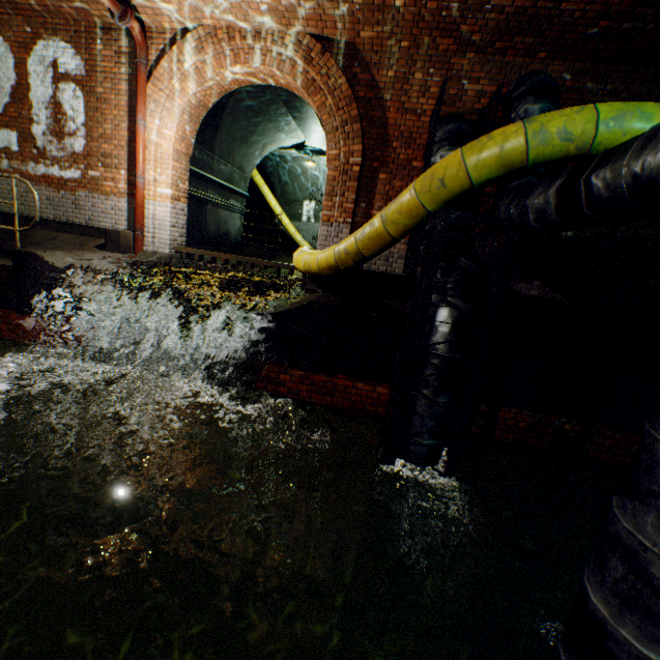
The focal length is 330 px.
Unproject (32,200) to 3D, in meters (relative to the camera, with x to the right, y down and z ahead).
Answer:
(-6.52, -2.83, 7.29)

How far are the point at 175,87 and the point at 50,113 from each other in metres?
2.84

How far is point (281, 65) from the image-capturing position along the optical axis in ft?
19.8

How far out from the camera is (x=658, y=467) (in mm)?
1605

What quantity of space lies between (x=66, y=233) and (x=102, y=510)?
563cm

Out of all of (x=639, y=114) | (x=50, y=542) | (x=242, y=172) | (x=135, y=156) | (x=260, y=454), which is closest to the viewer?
(x=639, y=114)

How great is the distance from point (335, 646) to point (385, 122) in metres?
8.51

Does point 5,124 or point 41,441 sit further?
point 5,124

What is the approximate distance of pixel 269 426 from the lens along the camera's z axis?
502 centimetres

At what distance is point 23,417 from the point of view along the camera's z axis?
224 inches

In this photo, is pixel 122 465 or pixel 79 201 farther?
pixel 79 201

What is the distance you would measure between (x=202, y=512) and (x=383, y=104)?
7867 mm

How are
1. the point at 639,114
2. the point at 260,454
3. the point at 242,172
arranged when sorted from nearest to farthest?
the point at 639,114 < the point at 260,454 < the point at 242,172

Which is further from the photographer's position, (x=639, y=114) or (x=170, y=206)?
(x=170, y=206)

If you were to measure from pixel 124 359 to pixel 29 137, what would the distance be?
18.6 ft

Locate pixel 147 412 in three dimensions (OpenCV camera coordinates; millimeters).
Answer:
(-3043, 1388, 5532)

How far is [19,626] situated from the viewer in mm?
4781

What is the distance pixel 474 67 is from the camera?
18.3ft

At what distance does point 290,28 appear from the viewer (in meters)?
5.69

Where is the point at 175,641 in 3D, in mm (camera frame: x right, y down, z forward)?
(-2223, 4494, 4765)

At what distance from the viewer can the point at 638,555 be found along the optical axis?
1.64 meters

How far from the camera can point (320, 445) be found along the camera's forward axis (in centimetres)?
496

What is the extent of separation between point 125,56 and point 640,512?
9484 mm
